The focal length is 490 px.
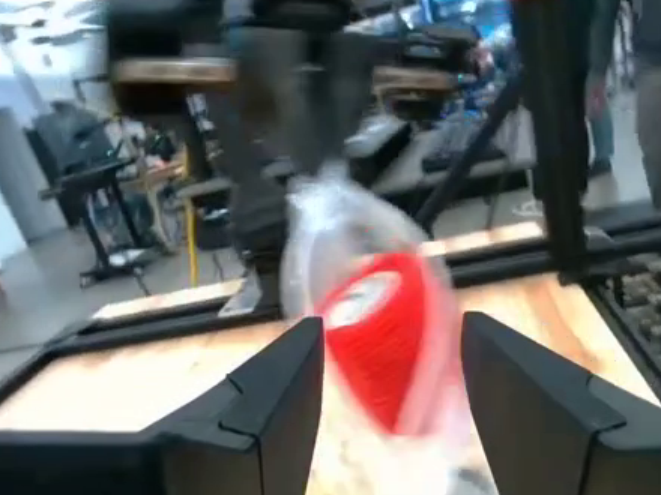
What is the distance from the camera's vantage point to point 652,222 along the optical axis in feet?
1.82

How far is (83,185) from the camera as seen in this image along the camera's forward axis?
4.21m

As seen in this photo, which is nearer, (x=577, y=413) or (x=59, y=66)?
(x=577, y=413)

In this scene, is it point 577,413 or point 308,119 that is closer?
point 577,413

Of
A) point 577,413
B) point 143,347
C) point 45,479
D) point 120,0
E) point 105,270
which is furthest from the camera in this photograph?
point 105,270

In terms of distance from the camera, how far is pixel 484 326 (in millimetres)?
95

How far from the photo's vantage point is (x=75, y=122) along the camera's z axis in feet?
13.53

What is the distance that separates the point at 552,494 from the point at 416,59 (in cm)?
24.7

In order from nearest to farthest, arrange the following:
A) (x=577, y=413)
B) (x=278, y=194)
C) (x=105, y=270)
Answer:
(x=577, y=413) < (x=278, y=194) < (x=105, y=270)

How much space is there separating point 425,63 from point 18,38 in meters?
5.67

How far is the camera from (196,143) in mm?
1118

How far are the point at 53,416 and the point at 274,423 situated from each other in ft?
2.09

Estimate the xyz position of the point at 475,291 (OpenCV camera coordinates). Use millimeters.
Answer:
(174, 53, 575)

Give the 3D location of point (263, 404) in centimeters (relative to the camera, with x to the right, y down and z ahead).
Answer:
(-0.9, 2.1, 6.5)

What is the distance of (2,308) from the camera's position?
472.5cm

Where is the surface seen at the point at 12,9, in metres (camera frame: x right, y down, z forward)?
(-2.918, -2.192, 4.601)

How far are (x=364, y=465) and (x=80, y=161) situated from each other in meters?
4.39

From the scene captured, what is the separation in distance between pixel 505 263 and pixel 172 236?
4.56m

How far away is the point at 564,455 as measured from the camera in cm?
6.5

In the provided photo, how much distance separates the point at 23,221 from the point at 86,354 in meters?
5.49

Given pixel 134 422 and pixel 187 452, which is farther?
pixel 134 422

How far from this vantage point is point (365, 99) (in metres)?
0.24

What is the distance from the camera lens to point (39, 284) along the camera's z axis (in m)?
5.18
